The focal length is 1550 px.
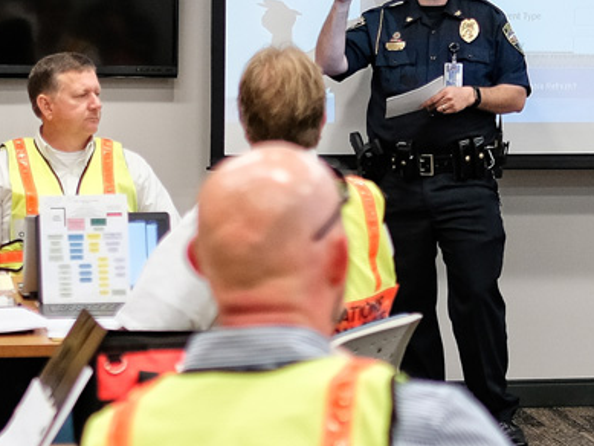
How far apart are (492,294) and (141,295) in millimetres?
3025

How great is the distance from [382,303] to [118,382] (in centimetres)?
101

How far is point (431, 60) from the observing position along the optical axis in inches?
219

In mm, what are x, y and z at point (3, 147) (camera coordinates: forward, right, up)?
(4842, -881, 226)

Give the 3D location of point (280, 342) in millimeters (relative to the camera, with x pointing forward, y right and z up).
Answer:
(1399, -15, -108)

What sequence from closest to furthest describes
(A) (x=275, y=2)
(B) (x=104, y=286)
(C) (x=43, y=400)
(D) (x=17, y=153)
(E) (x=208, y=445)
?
(E) (x=208, y=445), (C) (x=43, y=400), (B) (x=104, y=286), (D) (x=17, y=153), (A) (x=275, y=2)

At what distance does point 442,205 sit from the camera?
5.51 m

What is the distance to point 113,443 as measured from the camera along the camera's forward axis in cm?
141

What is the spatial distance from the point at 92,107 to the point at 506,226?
1.90 m

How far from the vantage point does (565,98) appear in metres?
5.86

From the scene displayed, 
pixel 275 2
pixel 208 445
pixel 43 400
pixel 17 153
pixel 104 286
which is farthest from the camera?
pixel 275 2

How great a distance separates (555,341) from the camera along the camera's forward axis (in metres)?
6.09

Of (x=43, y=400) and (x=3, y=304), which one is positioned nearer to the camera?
(x=43, y=400)

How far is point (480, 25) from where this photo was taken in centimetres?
556

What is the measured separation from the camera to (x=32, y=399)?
250cm

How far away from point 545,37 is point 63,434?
375 cm

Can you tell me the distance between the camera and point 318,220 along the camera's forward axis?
55.7 inches

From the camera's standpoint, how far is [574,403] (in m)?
6.16

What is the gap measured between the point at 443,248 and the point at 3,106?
1.68 m

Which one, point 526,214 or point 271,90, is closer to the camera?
point 271,90

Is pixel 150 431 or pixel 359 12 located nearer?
pixel 150 431

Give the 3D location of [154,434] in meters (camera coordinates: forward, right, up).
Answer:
(1.39, -0.13, -0.19)

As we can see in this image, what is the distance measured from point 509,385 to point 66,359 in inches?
151
